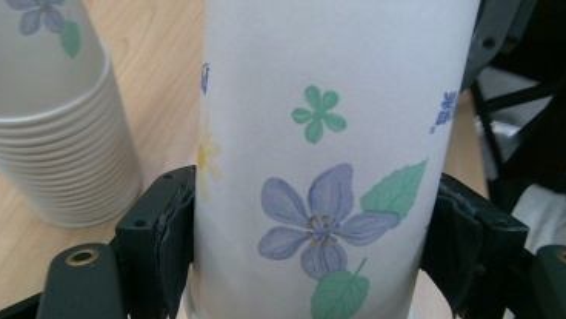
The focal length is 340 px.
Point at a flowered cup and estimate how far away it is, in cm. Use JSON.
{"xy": [331, 74], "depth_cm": 5.6}
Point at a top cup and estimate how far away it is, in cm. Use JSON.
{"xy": [23, 54], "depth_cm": 12.1}
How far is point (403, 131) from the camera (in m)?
0.061
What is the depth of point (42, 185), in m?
0.173
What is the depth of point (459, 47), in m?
0.060
